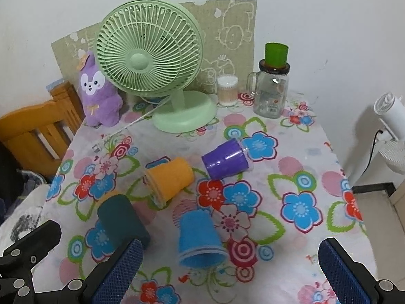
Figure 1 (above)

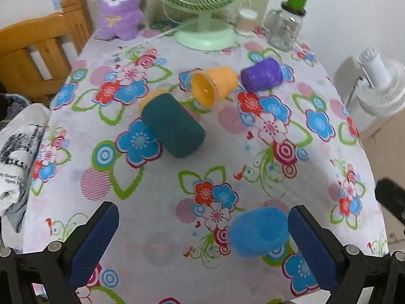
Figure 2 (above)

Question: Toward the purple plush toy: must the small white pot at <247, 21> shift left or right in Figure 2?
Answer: left

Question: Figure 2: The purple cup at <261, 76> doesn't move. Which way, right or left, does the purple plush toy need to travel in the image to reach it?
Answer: right

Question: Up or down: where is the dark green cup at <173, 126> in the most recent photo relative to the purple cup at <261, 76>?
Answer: down

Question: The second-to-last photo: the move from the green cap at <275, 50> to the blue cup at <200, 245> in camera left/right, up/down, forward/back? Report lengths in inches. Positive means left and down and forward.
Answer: (5.4, 14.5, -5.1)

